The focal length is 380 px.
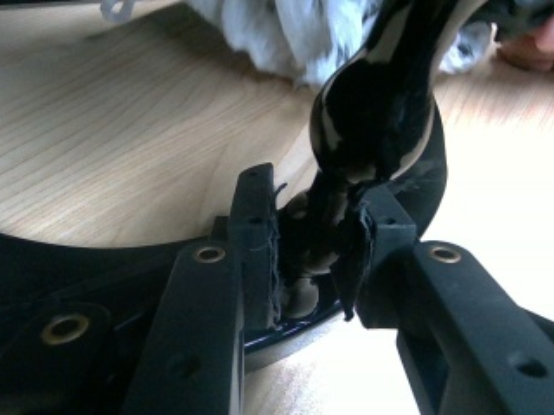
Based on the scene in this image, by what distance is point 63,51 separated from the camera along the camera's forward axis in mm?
176

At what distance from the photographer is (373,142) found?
0.066m

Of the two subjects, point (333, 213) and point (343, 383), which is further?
point (343, 383)

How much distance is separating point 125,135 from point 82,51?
0.062 metres

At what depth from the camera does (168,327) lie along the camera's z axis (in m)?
0.058

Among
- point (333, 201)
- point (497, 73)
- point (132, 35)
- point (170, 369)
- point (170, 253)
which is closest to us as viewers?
point (170, 369)

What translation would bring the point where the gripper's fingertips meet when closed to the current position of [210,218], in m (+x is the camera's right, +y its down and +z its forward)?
(-0.035, 0.002, 0.023)

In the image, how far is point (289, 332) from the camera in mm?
95

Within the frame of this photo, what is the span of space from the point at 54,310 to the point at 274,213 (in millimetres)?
49

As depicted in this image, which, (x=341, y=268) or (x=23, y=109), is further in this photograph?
(x=23, y=109)

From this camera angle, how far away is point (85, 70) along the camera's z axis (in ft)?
0.561

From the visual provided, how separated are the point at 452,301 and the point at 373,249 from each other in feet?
0.069

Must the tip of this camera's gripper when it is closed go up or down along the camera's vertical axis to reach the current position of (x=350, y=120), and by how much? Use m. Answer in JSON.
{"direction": "up", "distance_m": 0.017}

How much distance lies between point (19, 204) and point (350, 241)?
110mm

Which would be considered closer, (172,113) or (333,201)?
(333,201)

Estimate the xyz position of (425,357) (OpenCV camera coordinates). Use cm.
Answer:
(2.8, 2.8, 7.0)

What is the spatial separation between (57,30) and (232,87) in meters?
0.092

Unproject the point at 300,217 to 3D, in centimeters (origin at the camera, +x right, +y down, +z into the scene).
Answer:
(0.6, 0.2, 9.0)

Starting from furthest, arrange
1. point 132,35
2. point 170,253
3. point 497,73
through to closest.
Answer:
point 497,73
point 132,35
point 170,253

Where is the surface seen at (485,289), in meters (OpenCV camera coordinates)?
(0.037, 0.014, 0.065)

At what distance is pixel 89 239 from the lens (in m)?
0.122

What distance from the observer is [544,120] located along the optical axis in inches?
8.19

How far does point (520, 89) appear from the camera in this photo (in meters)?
0.223

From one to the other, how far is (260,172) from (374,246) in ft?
0.131

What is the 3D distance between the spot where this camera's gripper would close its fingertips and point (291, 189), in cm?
3.4

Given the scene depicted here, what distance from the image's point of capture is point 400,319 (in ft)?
0.266

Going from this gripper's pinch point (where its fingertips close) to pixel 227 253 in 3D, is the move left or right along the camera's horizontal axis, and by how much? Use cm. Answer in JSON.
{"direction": "left", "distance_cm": 2.1}
